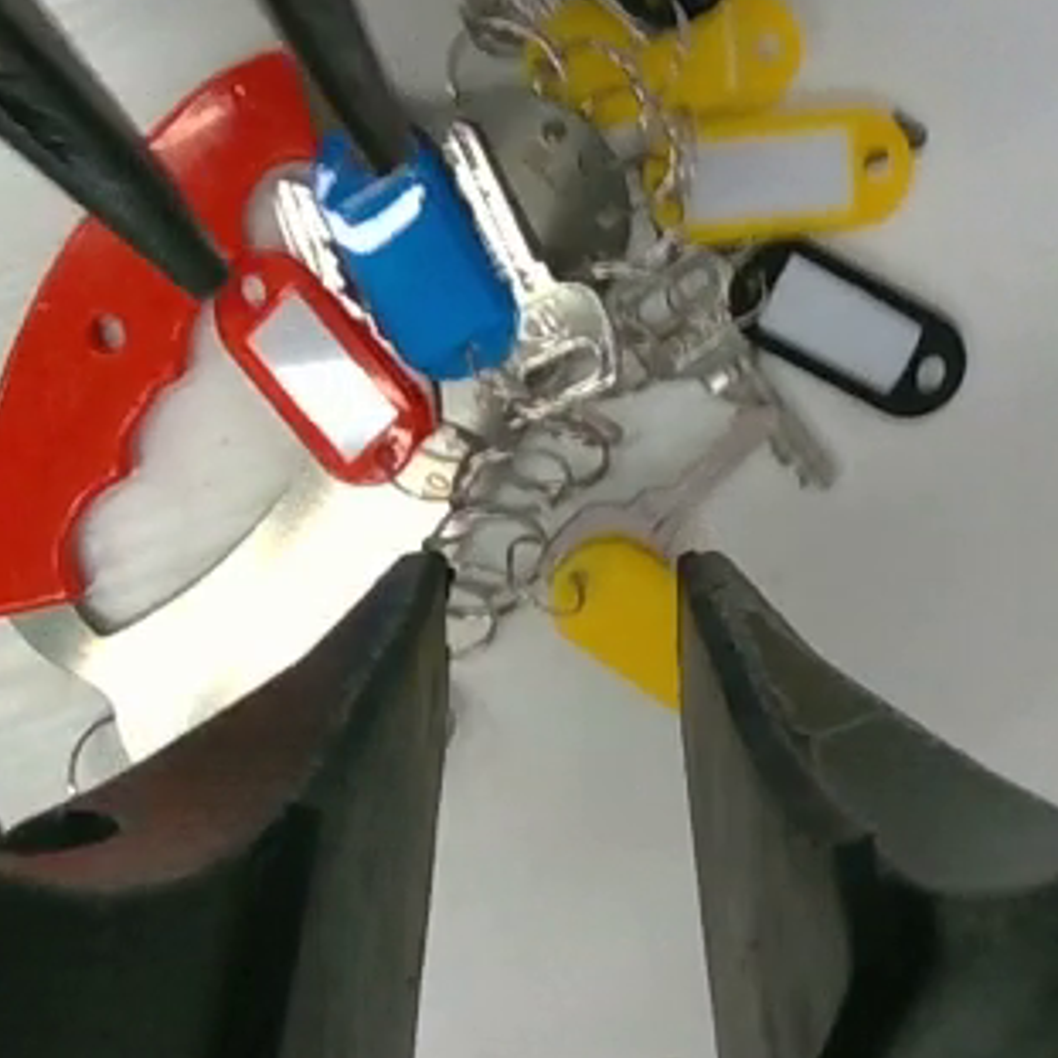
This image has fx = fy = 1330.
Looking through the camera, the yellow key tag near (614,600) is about 24.8 centimetres away.
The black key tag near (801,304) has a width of 2.1 centimetres.
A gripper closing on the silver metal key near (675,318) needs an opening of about 2.0 centimetres.
